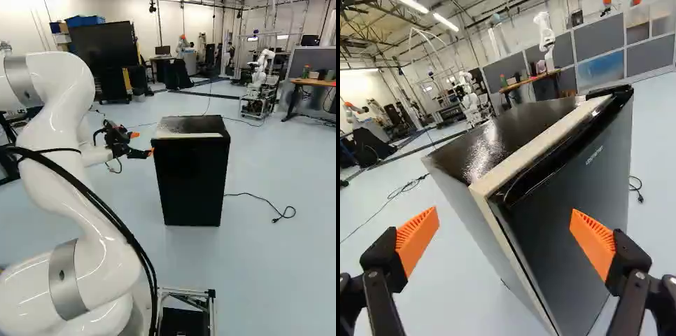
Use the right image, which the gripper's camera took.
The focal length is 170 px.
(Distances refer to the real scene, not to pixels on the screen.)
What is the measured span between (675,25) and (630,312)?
456.1 centimetres

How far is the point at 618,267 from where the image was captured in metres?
0.107

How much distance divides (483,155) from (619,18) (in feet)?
13.023

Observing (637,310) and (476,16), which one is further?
(476,16)

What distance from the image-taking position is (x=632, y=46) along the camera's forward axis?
9.805 ft

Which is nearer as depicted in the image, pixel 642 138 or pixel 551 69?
pixel 642 138

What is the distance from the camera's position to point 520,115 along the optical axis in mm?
567

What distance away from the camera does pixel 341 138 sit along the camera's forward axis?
15.039 ft

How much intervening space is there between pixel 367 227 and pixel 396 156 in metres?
3.100

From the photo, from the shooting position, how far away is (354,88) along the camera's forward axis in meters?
5.279

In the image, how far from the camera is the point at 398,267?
0.109 m

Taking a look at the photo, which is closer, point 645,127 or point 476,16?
point 645,127

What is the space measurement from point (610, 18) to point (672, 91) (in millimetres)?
1608

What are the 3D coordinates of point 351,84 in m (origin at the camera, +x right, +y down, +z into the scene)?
(-4.905, -2.601, 5.189)

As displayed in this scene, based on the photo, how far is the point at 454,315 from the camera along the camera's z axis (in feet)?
2.623

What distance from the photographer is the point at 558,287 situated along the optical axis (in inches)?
14.37

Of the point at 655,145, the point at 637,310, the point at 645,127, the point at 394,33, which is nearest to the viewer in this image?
the point at 637,310

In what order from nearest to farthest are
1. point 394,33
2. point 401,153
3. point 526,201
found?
point 526,201 → point 401,153 → point 394,33

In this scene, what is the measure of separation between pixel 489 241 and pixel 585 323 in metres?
0.501

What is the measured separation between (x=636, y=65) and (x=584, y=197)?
404.4 cm

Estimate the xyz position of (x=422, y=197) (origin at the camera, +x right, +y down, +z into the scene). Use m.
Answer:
(-1.049, 0.361, 2.022)

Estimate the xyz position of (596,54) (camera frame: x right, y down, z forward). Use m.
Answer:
(1.618, -2.060, 3.114)

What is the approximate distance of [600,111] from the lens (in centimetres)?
38.1
